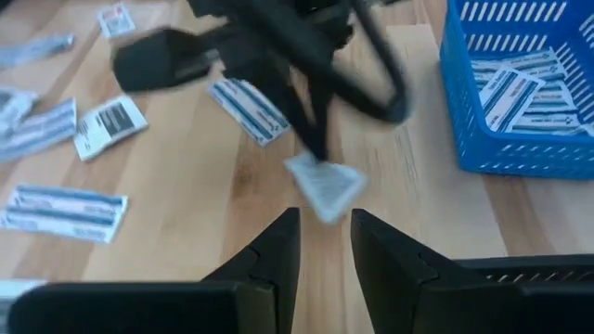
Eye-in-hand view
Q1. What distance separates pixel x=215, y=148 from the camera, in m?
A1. 0.236

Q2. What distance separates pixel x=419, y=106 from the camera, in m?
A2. 0.245

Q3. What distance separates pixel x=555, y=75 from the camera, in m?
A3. 0.238

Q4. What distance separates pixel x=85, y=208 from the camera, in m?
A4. 0.215

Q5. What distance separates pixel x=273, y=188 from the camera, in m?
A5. 0.214

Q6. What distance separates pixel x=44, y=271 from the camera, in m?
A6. 0.193

